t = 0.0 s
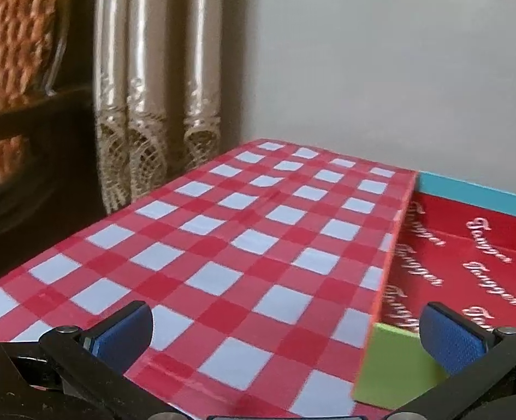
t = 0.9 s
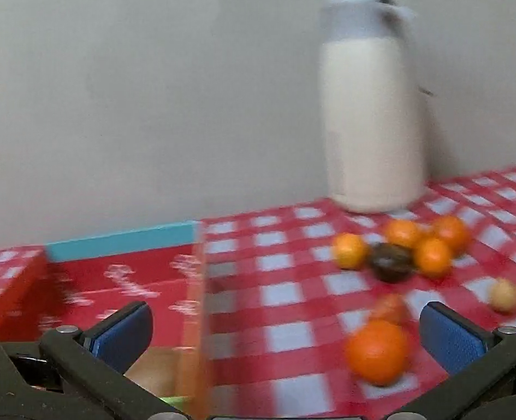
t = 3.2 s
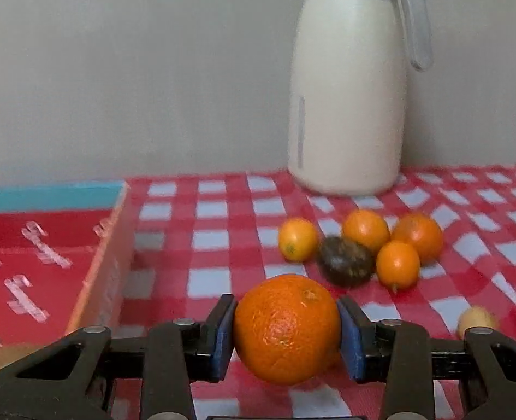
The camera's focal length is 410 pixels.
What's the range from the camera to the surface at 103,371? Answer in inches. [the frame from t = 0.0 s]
About 3.0 in.

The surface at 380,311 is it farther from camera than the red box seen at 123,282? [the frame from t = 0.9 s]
No.

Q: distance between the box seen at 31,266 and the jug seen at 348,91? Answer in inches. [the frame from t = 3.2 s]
About 12.8 in.

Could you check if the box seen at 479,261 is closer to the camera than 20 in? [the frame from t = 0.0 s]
Yes.

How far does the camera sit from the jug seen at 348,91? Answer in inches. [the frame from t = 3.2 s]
About 14.9 in.

